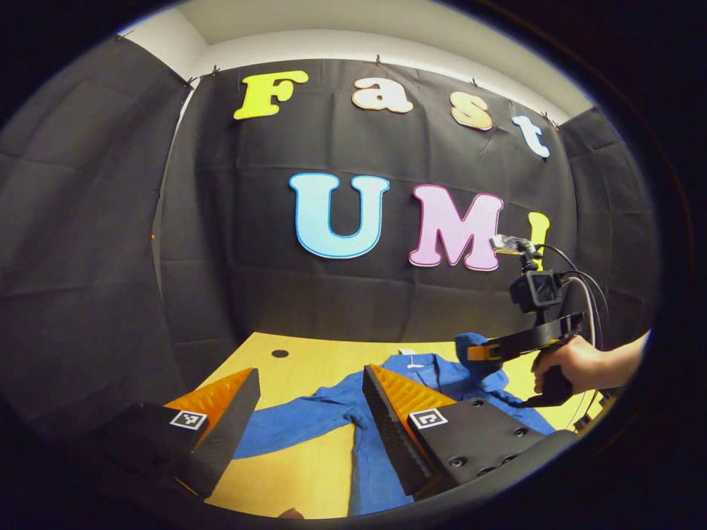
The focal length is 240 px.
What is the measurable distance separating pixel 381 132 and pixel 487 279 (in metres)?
0.725

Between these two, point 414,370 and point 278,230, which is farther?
point 278,230

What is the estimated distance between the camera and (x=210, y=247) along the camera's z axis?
755mm

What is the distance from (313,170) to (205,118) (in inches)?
21.45

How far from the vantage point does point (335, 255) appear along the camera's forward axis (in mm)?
787

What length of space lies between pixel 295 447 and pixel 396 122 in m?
1.106

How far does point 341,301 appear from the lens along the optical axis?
82.3 cm

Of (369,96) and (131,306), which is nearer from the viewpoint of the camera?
(131,306)

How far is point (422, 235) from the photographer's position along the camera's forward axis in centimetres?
78.8

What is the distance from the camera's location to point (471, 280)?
807 mm

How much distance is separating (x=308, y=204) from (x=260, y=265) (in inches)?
11.68

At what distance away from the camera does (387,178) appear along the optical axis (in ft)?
2.528

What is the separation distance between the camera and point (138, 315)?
537mm

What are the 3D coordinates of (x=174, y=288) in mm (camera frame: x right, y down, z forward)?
(-659, 100, 691)

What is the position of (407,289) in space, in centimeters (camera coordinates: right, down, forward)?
(19.5, 9.7, 82.0)

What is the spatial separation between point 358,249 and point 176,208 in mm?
693

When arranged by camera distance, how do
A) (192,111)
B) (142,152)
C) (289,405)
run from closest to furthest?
(289,405)
(142,152)
(192,111)

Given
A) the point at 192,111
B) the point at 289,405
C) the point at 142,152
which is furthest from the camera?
the point at 192,111

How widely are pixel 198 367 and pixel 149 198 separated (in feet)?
2.663

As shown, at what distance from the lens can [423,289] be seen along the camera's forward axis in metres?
0.819

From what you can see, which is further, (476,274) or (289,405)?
(476,274)

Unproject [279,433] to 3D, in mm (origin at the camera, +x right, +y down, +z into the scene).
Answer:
(-118, 358, 317)

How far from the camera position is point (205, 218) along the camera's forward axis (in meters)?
0.730
